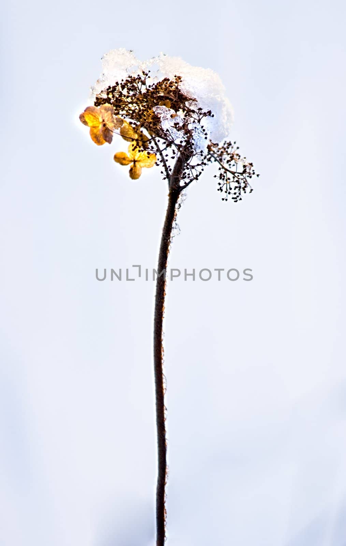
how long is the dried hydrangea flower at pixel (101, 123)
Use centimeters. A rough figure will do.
At full length, the dried hydrangea flower at pixel (101, 123) measures close to 3 cm.

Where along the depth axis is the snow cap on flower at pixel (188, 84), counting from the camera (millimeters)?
In this image, the depth of the snow cap on flower at pixel (188, 84) is roughly 425 mm.

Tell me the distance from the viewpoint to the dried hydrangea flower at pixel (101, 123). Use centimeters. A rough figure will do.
Looking through the camera, the dried hydrangea flower at pixel (101, 123) is about 42 cm away.

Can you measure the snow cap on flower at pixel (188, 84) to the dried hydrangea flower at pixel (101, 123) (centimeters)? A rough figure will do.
The distance from the snow cap on flower at pixel (188, 84) to the dried hydrangea flower at pixel (101, 123) is 6 cm.

